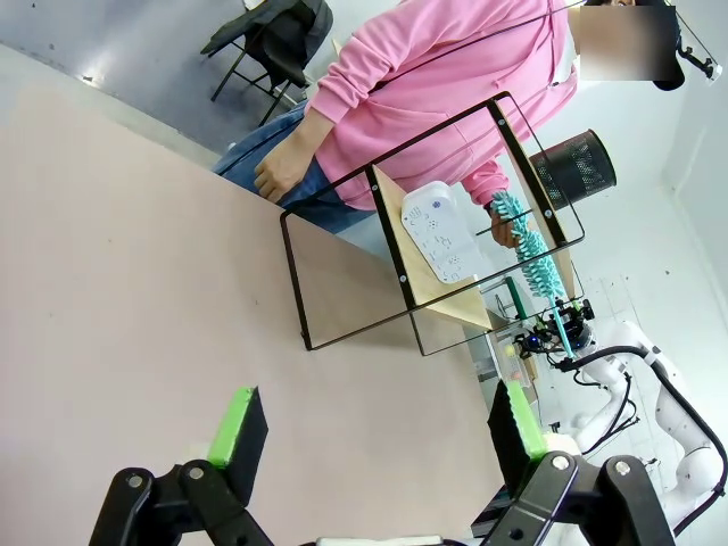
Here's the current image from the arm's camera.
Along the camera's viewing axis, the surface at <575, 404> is 3311 millimetres out.
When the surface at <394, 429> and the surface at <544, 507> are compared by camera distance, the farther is the surface at <394, 429>.
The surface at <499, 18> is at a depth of 539 millimetres.
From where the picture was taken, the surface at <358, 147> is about 678 millimetres away.
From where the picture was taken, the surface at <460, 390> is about 1019 millimetres away.
